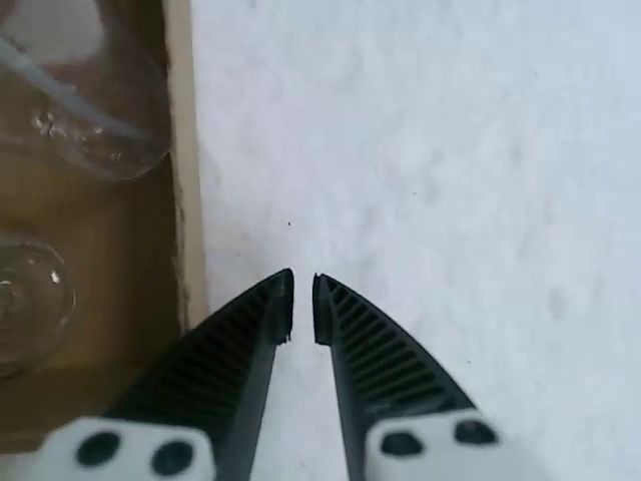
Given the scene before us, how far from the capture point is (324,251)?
16.1cm

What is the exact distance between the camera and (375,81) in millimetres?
167

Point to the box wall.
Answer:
(182,150)

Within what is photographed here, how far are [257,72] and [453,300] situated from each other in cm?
10.8

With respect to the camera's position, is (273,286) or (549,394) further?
(549,394)

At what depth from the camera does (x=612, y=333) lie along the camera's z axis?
0.553ft

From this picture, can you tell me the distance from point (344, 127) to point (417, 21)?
0.05 meters

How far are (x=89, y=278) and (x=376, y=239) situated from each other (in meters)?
0.10

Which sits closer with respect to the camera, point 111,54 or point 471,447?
point 471,447

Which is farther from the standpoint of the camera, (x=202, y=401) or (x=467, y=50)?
(x=467, y=50)

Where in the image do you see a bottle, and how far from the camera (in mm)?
[81, 111], 156 mm

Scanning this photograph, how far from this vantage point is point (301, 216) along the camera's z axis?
0.16 meters

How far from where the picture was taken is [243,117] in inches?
6.35

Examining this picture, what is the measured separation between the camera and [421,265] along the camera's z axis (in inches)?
6.44

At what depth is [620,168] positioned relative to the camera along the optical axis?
0.17 metres

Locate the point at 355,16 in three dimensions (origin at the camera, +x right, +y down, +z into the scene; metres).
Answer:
(0.009, -0.083, 0.168)

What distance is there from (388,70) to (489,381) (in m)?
0.12

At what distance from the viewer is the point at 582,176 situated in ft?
0.56

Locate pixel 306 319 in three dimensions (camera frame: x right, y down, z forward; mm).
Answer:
(-8, 28, 161)
